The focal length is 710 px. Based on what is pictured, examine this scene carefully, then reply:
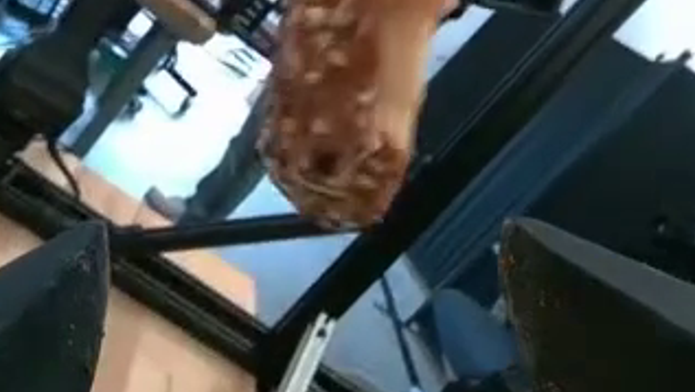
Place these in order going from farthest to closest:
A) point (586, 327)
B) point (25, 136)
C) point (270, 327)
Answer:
1. point (270, 327)
2. point (25, 136)
3. point (586, 327)

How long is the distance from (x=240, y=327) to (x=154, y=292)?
0.388 ft

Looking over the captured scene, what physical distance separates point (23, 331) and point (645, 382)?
0.065 m

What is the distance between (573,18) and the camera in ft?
2.154

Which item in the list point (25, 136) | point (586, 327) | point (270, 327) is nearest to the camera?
point (586, 327)

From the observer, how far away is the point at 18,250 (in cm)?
65.6

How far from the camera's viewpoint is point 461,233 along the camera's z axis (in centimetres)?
393.0

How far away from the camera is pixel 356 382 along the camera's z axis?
2.903 feet

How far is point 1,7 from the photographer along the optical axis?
9.099 ft

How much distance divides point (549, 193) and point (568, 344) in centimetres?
360.6

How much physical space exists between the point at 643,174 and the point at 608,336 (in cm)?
337.7

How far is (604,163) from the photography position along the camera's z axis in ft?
11.259

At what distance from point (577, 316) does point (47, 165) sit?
0.763 m

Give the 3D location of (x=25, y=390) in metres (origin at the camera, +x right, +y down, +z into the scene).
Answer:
(-0.034, 0.021, 0.073)

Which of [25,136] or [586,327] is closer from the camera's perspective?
[586,327]

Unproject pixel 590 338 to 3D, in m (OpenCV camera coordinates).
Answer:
(0.028, 0.016, 0.090)

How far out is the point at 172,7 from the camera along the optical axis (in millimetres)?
1932

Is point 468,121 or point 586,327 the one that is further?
point 468,121

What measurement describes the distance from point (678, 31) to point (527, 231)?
4113 mm

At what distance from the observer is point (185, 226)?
29.48 inches

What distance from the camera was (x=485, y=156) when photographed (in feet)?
2.320

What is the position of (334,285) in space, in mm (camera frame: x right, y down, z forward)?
(-17, 94, 775)
